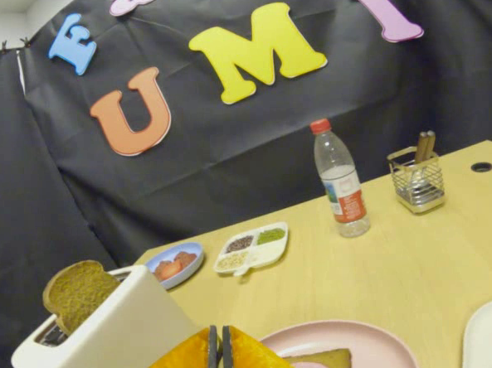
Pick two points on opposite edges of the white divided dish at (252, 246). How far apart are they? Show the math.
Physical span ≈ 17.1 cm
Edge pixels: (215, 263), (288, 237)
Span in pixels = √((288 − 215)² + (263 − 237)²) = 77 px
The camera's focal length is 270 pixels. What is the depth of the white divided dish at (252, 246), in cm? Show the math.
Depth = focal length × physical span ÷ span in pixels = 270 × 17.1 ÷ 77 = 60.0 cm
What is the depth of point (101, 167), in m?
0.93
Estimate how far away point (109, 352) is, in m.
0.19
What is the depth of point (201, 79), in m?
0.76
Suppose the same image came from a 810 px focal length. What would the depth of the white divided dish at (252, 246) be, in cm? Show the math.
Depth = focal length × physical span ÷ span in pixels = 810 × 17.1 ÷ 77 = 179.9 cm
